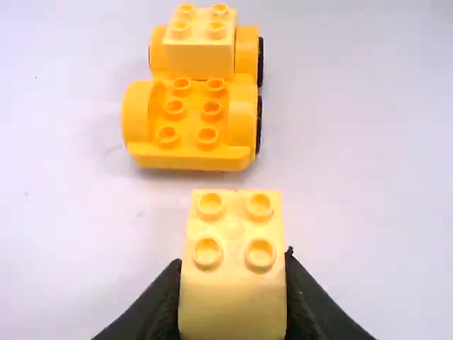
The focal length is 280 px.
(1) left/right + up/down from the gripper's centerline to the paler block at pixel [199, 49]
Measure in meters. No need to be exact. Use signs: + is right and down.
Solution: [-0.02, -0.07]
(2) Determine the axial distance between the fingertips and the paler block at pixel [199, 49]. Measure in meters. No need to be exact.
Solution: 0.07
